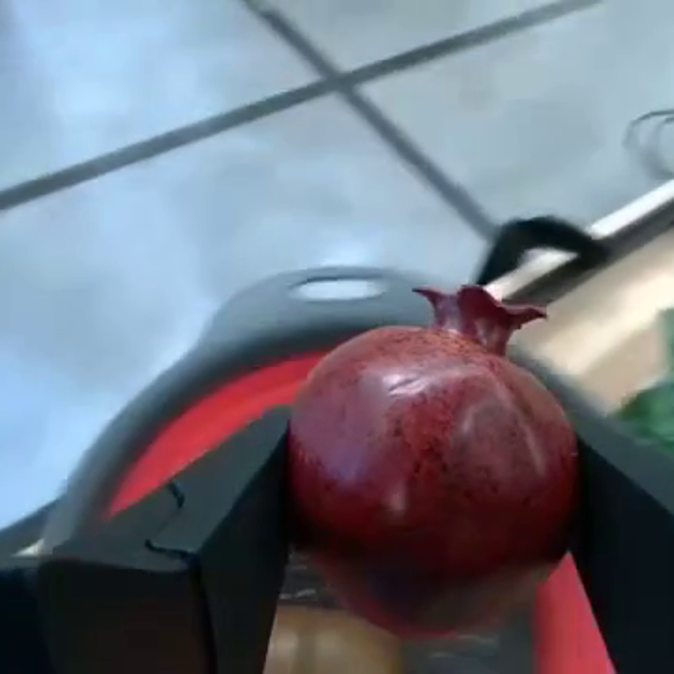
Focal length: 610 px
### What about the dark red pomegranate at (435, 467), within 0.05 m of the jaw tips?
yes

